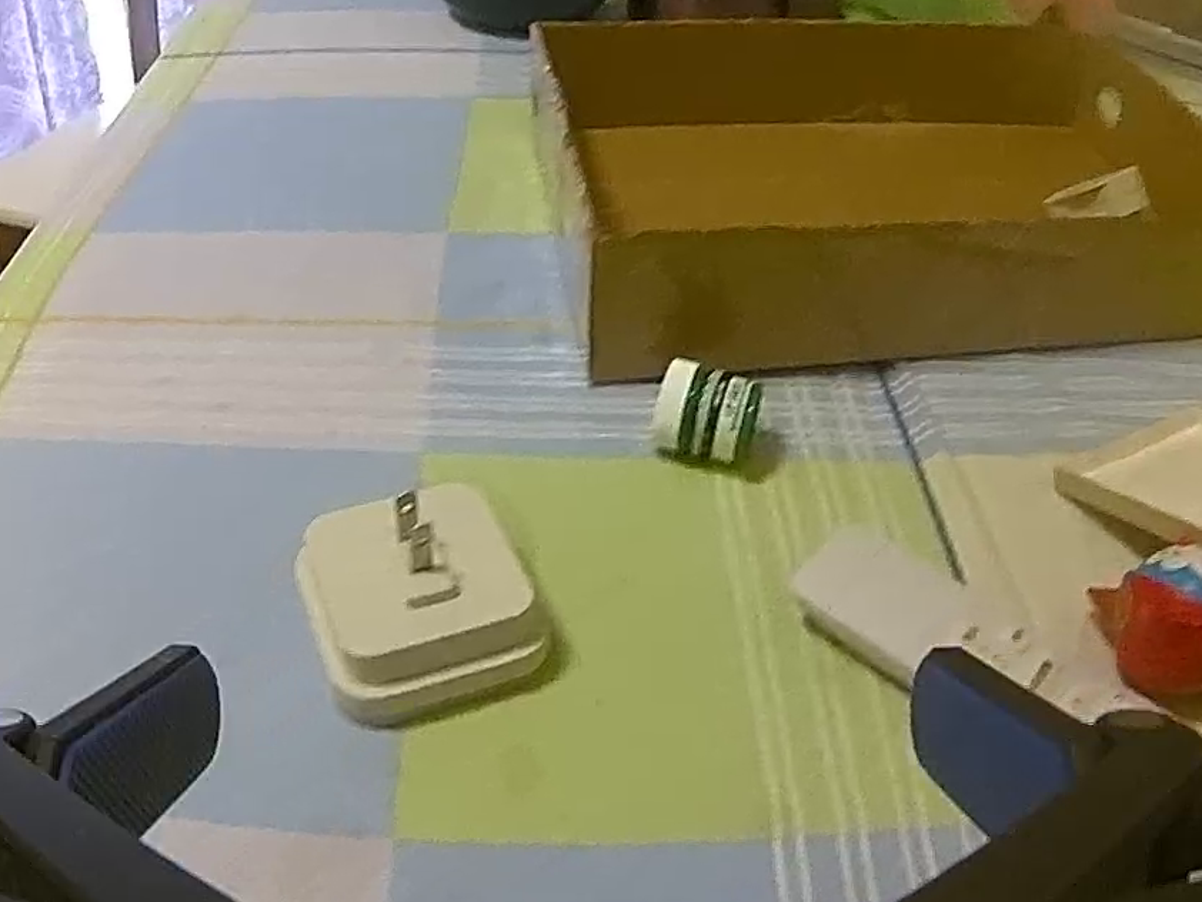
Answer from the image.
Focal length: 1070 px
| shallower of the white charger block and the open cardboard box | white charger block |
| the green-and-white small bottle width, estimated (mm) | 36 |
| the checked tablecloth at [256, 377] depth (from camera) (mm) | 394 |
